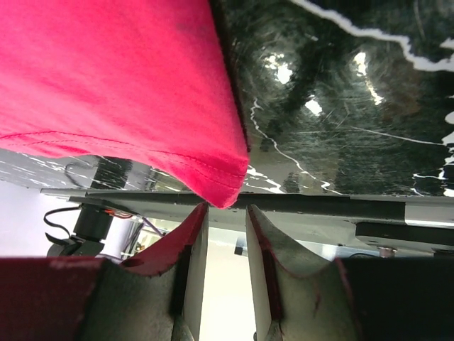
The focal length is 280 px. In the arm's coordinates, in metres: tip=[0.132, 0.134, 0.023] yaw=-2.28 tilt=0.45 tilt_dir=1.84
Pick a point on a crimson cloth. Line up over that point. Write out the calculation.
Crimson cloth: at (120, 78)
Where the gripper would land: (235, 178)
Error right in the image ≈ -0.036 m
Error up in the image ≈ 0.079 m
Image right, in the arm's axes = (cos(yaw), sin(yaw)) = (cos(-2.28), sin(-2.28)) = (-0.651, -0.759)
Image up, in the arm's axes = (-sin(yaw), cos(yaw)) = (0.759, -0.651)
Move = error right × image right + error up × image up = -0.036 × (-0.651, -0.759) + 0.079 × (0.759, -0.651) = (0.083, -0.024) m
Goal = tip + move = (0.132, 0.134) + (0.083, -0.024) = (0.215, 0.110) m
Distance to move = √(0.083² + (-0.024)²) = 0.086 m
Lined up to begin with (within 0.02 m)? 0.086 ≥ 0.02, so no
